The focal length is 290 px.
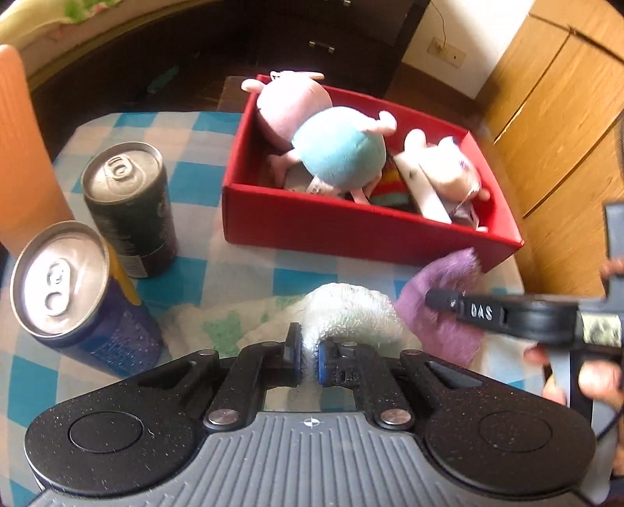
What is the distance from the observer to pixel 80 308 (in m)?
0.083

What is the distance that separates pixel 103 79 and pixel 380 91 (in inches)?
34.27

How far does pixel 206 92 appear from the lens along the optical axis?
2.493 feet

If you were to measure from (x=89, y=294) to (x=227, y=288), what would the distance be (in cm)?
13.4

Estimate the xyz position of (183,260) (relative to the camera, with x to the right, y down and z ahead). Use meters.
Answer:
(-0.103, -0.003, 0.219)

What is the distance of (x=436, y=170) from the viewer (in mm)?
258

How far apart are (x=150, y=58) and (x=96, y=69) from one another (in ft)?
0.558

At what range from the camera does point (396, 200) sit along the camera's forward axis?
0.852 feet

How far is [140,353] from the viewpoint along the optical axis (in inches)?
5.43

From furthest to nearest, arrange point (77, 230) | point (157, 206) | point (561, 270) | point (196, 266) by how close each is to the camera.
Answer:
point (561, 270)
point (196, 266)
point (157, 206)
point (77, 230)

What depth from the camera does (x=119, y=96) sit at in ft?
1.364

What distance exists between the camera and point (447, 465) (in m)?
0.040

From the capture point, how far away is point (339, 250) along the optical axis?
25.0 centimetres

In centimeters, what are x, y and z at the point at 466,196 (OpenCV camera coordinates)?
(15.9, -7.0, 26.5)

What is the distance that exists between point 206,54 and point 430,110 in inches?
37.09

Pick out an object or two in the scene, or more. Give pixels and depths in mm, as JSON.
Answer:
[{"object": "checked tablecloth", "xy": [187, 183], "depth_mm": 257}, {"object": "dark drawer cabinet", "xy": [312, 35], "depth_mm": 758}]

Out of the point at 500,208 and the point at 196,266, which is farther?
the point at 500,208

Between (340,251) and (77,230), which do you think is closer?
(77,230)
